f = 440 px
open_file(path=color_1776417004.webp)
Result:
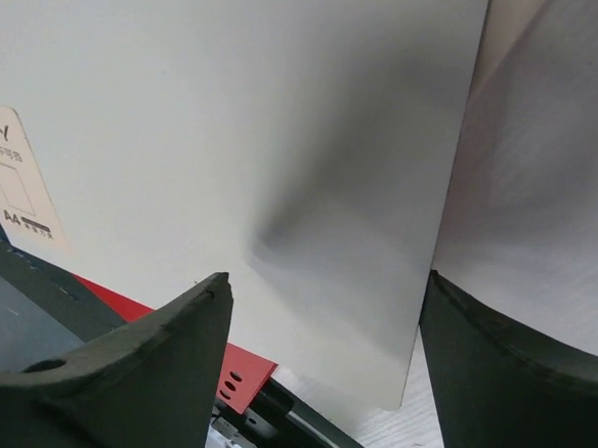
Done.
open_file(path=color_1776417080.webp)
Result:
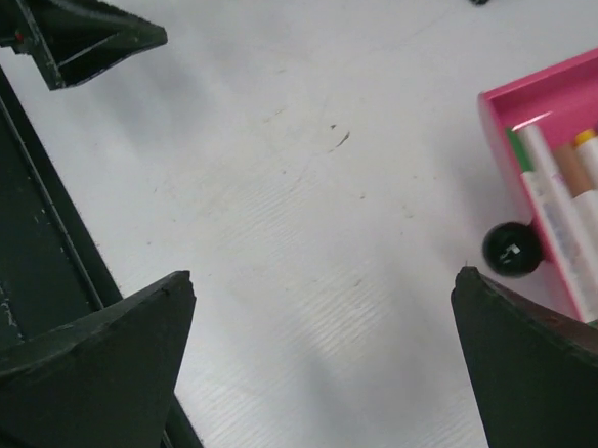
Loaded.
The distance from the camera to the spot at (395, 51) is 41 cm.
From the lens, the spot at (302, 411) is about 33 cm away.
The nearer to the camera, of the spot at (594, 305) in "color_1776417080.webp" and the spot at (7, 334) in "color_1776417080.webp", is the spot at (594, 305) in "color_1776417080.webp".
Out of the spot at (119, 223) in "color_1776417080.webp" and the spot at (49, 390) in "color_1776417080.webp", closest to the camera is the spot at (49, 390) in "color_1776417080.webp".
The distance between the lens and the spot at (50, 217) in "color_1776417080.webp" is 42 cm.
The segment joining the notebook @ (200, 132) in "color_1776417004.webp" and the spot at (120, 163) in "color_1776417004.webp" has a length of 5 cm.
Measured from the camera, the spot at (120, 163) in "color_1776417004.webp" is 18 cm away.
